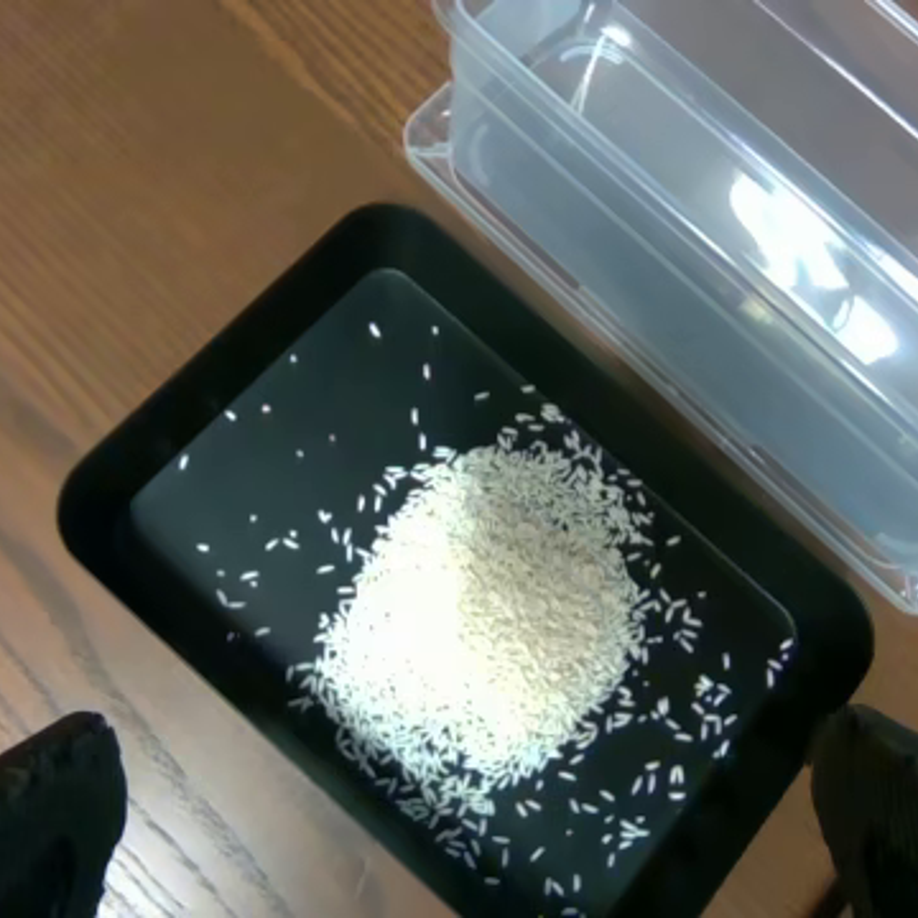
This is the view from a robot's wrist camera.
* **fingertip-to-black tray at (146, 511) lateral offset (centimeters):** 12.8 left
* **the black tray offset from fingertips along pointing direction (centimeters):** 21.9
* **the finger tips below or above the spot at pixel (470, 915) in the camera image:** above
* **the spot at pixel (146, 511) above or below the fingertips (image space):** above
